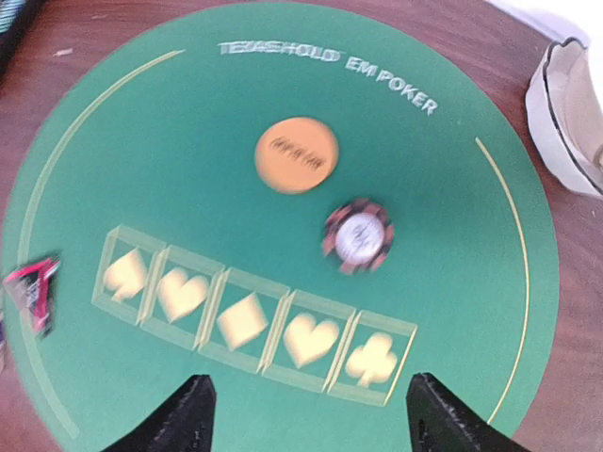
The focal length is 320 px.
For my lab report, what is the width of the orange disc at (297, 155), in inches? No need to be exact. around 2 inches
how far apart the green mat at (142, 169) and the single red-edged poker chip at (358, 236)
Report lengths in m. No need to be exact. around 0.16 meters
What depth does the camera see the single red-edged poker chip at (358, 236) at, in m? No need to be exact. around 0.19 meters
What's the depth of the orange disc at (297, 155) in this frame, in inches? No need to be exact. around 8 inches
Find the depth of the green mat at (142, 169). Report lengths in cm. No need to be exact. around 21 centimeters
